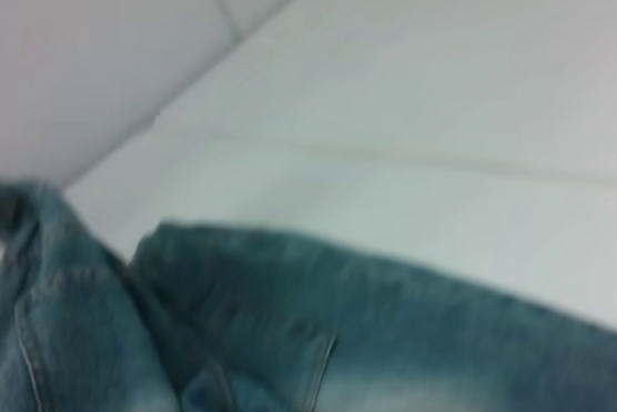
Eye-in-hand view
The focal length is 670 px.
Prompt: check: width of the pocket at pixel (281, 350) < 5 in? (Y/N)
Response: Y

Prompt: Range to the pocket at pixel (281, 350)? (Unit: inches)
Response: about 17.0 in

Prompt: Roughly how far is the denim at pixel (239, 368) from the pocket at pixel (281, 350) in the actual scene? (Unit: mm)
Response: about 30 mm

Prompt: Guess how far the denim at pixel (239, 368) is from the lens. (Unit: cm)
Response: about 43.6 cm

